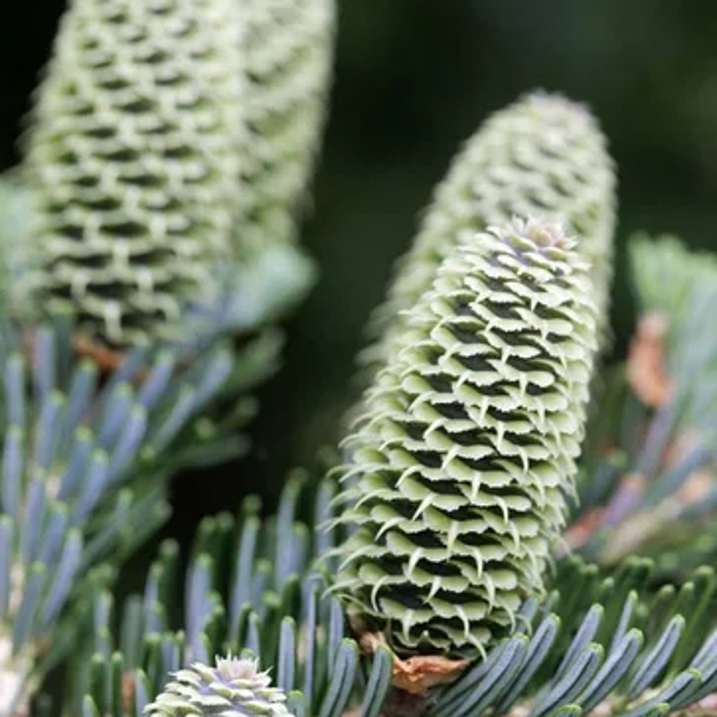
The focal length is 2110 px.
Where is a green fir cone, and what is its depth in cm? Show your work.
Pixel: (471, 445)
Opposite edges: (411, 650), (538, 224)
Size in the image = sqrt((538 - 411)^2 + (650 - 224)^2) = 445 px
True size ≈ 6.2 cm
Distance from the camera = focal length * true size / size in the image = 2110 * 6.2 / 445 = 29.4 cm
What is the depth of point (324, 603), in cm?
30.2
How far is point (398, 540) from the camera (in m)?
0.293
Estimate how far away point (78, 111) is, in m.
0.365
